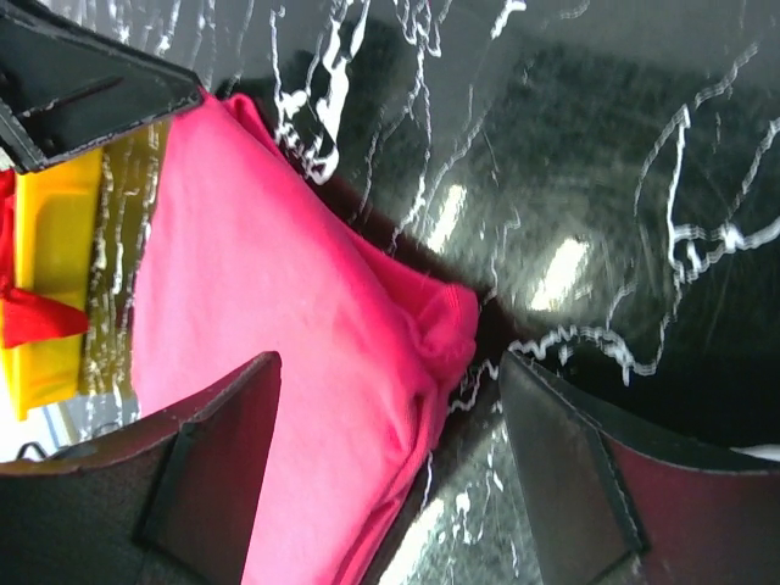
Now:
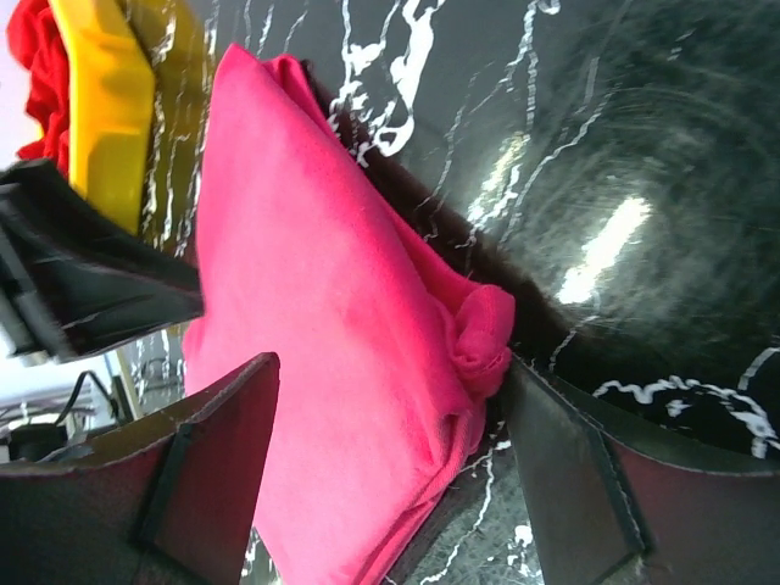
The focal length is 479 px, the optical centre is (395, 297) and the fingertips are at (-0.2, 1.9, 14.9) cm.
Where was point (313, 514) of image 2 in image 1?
[284, 530]
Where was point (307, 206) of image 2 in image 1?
[269, 224]
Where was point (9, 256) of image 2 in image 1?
out of view
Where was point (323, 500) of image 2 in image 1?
[294, 512]
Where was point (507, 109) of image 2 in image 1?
[412, 132]
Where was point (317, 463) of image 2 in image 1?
[286, 476]
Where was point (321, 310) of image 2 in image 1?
[285, 321]
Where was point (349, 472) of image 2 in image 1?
[319, 477]
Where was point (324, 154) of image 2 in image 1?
[282, 177]
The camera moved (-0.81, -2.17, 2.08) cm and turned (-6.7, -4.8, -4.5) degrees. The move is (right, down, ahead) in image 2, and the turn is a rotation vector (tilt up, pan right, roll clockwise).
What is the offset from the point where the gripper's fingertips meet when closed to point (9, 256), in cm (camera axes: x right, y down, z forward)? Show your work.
Match in image 1: out of view, so can't triangulate
Depth by eye ≈ 23.9 cm
Right of the camera ≈ -19.6 cm
Down from the camera ≈ -2.1 cm
Offset = (right, down, depth) − fingertips = (-19.6, -2.1, 23.9) − (-0.2, 1.9, 14.9) = (-19.4, -4.0, 9.0) cm
Between the fingers? no
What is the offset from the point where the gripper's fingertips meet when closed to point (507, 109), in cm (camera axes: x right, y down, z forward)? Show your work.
Match in image 1: (412, 132)
Lens distortion: small
Without the rotation = (412, 132) rotated by (6.7, 4.8, 4.5) degrees = (470, 68)
Parallax in y = 68 − 109 = -41 px
Pixels from centre = 68 − 297 = -229 px
Depth = (focal length × move down − pixels from centre × move ahead) / parallax = (479 × (-2.17) − (-229) × 2.08) / (-41) = (-1039.43 − (-476.32)) / (-41) = -563.11 / (-41) = 13.7 cm
Right of the camera = (x − centre x) × depth / focal length = (507 − 395) × 13.7 / 479 = 3.2 cm
Down from the camera = (y − centre y) × depth / focal length = (109 − 297) × 13.7 / 479 = -5.4 cm
Offset = (right, down, depth) − fingertips = (3.2, -5.4, 13.7) − (-0.2, 1.9, 14.9) = (3.4, -7.3, -1.2) cm
Between the fingers? no
